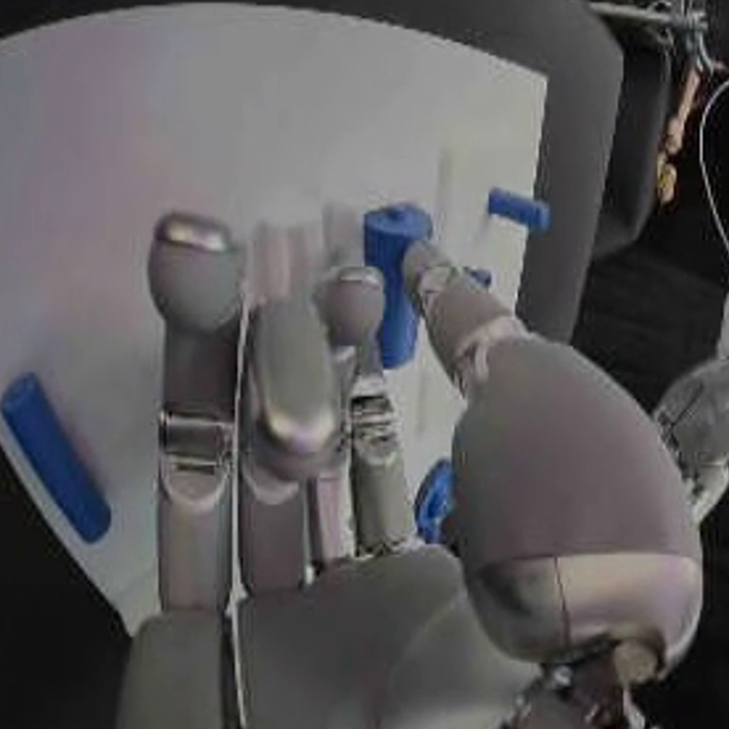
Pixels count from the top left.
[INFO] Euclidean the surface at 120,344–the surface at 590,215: 26.3 in
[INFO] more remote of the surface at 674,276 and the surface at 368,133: the surface at 674,276
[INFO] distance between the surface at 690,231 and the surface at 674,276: 19.0 in
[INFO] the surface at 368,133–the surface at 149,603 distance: 8.4 in
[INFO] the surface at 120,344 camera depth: 4.3 in
